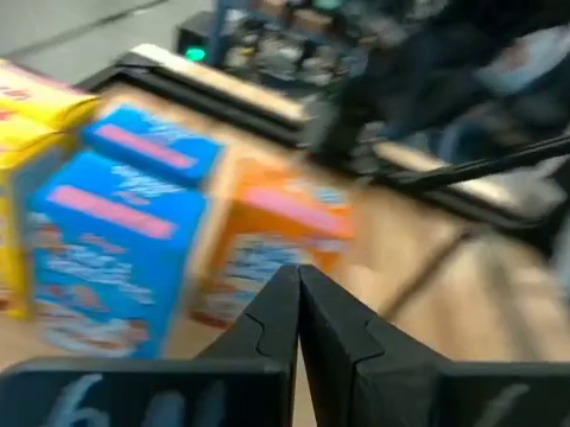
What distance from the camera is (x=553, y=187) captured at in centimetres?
64.7

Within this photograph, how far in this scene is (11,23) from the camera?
2429 millimetres

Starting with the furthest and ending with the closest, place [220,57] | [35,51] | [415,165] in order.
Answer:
[35,51], [220,57], [415,165]

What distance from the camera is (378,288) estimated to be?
44.7cm

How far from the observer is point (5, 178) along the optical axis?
0.167m

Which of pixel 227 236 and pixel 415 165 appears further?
pixel 415 165

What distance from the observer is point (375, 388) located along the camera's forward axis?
0.173 ft

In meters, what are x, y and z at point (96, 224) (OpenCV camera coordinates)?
(-0.083, 0.005, 0.165)

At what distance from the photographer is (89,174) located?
0.179 metres

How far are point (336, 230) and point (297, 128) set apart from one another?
0.463m

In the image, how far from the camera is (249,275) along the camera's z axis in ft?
0.789

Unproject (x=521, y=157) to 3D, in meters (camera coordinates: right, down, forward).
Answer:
(0.345, -0.082, 0.575)

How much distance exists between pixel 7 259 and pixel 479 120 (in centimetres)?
33.3

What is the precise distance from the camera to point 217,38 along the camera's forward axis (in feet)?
5.113

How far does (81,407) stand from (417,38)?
30.1 centimetres

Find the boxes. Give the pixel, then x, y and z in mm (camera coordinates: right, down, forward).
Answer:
(121,237), at (-73, 11, 168)

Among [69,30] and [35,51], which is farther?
[69,30]

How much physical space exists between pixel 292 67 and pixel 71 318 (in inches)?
106.67
